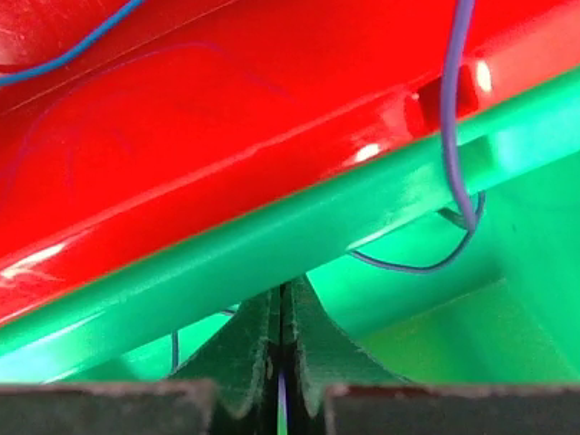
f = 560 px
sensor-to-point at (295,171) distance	3 inches.
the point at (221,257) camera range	3 inches.
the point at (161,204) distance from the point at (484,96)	2 inches.
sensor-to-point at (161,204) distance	3 inches.
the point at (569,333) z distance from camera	6 inches.
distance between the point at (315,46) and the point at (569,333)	4 inches.
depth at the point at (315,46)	4 inches.
